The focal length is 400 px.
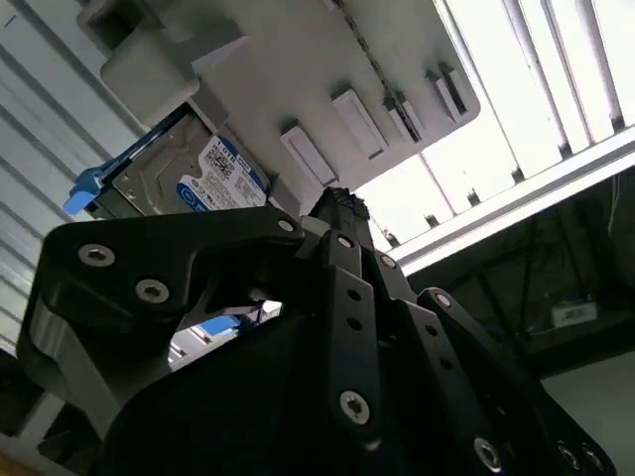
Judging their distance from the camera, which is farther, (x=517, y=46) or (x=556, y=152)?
(x=556, y=152)

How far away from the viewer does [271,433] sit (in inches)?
2.44

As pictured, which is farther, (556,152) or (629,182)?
(629,182)

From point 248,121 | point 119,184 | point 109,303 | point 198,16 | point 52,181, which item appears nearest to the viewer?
point 109,303

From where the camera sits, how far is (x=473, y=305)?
1.40m

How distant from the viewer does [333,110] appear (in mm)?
296

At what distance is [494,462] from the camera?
0.209ft

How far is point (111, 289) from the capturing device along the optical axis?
6.8 cm

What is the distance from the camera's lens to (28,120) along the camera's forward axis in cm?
31.4

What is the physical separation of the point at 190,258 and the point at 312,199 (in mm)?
257

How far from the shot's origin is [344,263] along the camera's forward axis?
0.360ft

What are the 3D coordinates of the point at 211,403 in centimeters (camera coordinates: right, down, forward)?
(-1.6, 2.6, 6.2)

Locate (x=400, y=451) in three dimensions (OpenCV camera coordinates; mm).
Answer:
(15, 37, 67)

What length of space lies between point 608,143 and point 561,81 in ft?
0.23

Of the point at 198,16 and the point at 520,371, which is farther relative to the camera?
the point at 198,16

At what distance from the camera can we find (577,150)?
31.6 centimetres

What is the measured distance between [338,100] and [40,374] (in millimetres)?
251

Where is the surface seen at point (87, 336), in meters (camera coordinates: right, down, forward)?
(-0.040, 0.018, 0.068)

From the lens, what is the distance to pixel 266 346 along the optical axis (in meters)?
0.08

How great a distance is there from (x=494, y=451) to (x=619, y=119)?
0.34 m

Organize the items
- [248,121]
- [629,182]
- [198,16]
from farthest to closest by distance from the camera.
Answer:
[629,182] → [248,121] → [198,16]

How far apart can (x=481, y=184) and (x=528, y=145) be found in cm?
4.7

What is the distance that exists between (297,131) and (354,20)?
8.5cm
